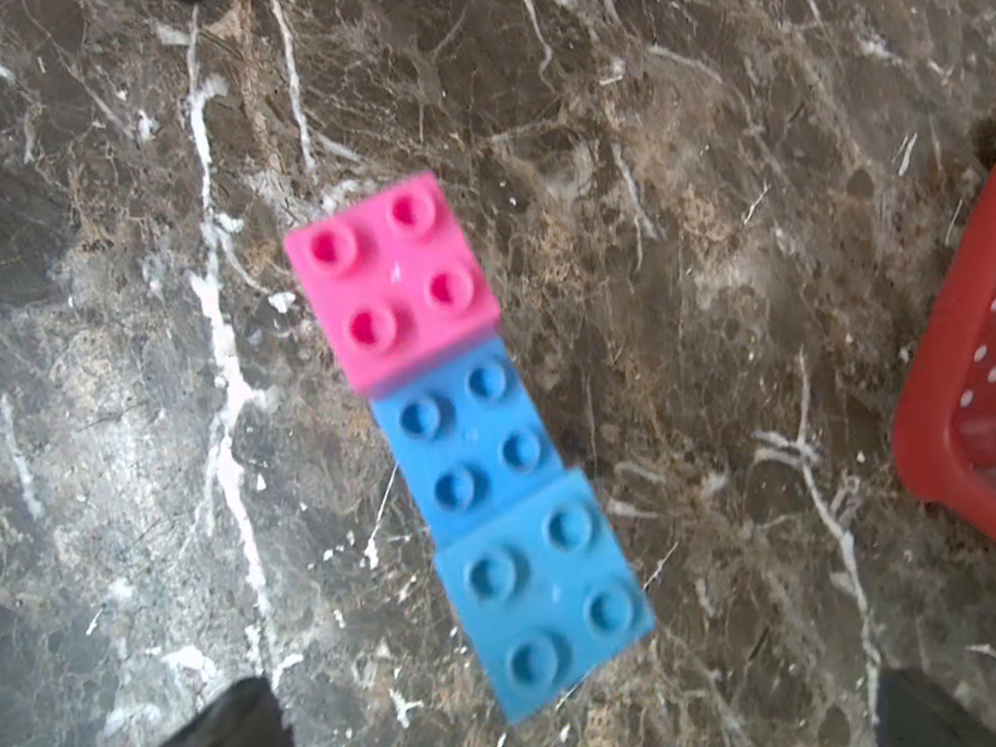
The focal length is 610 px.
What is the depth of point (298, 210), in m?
0.271
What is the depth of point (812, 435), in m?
0.296
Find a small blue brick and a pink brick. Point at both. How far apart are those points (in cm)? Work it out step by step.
Small blue brick: at (547, 598), depth ≈ 11.3 cm
Pink brick: at (389, 275), depth ≈ 11.8 cm
Offset in the image plane ≈ 6.4 cm
Depth offset = 11.8 - 11.3 = 0.5 cm
Total distance = sqrt(offset in the image plane^2 + depth offset^2) = sqrt(6.4^2 + 0.5^2) = 6.4 cm
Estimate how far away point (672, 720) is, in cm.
26.2
